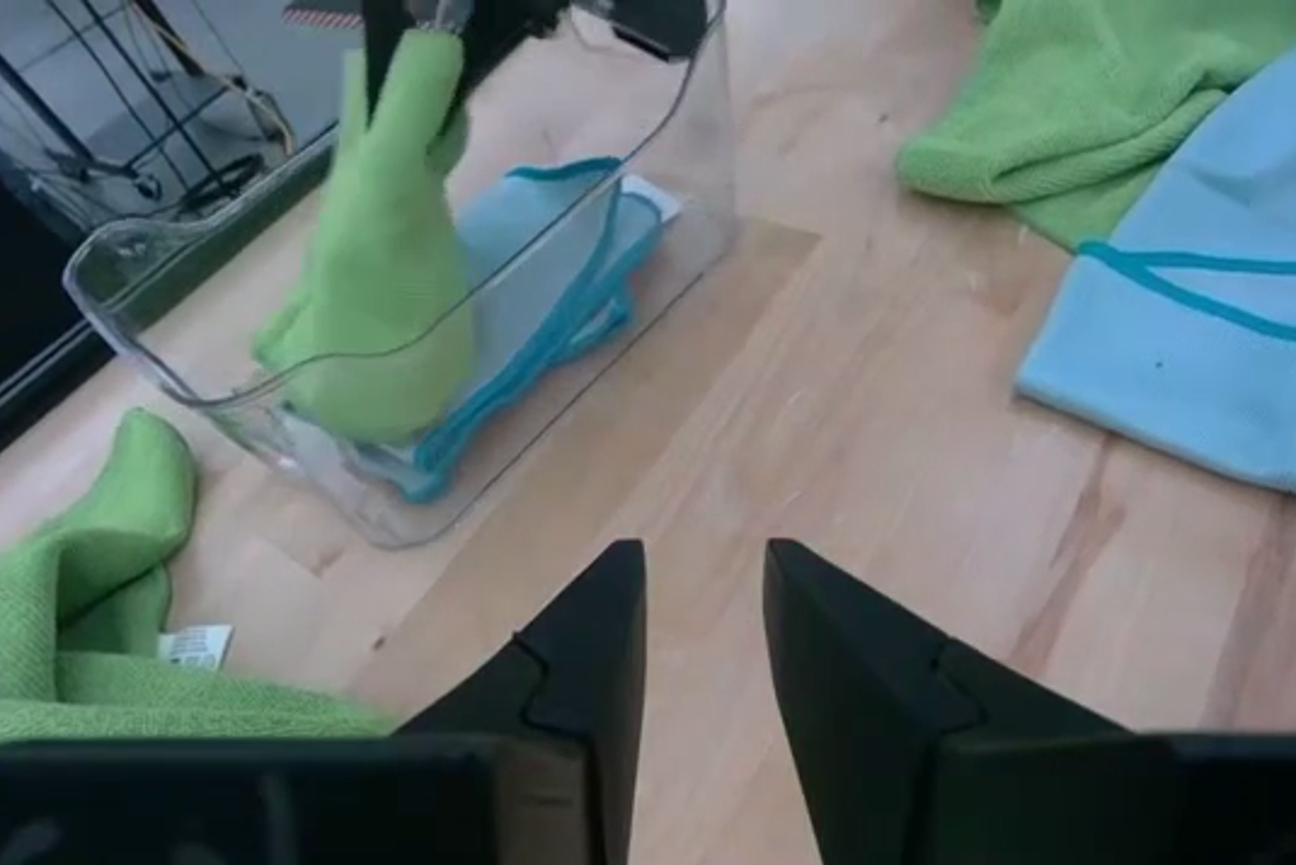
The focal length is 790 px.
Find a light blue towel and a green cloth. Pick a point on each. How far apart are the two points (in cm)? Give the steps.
Light blue towel: pixel (1219, 347), depth ≈ 26.6 cm
Green cloth: pixel (379, 289), depth ≈ 27.7 cm
Offset in the image plane ≈ 29.2 cm
Depth offset = 27.7 − 26.6 = 1.1 cm
Distance = √(offset in the image plane² + depth offset²) = √(29.2² + 1.1²) = 29.2 cm
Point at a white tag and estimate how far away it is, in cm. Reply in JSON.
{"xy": [190, 645], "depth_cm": 30.9}
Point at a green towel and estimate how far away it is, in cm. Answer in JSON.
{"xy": [8, 657], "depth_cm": 26.4}
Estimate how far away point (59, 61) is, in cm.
271.6
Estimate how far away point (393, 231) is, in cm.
27.2
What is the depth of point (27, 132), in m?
2.561
